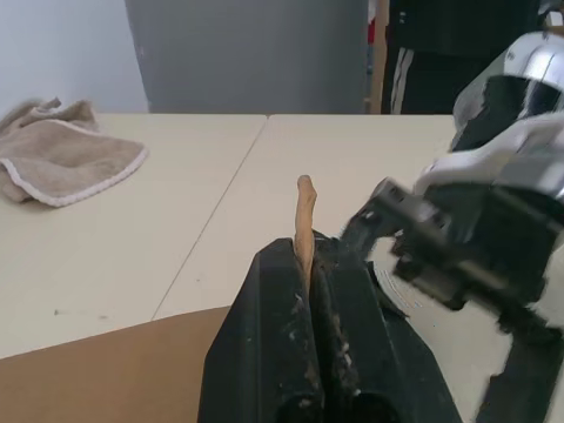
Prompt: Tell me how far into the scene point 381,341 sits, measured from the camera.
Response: 61 mm.

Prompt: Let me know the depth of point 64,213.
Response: 541 mm.

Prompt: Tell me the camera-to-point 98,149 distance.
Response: 643 mm.

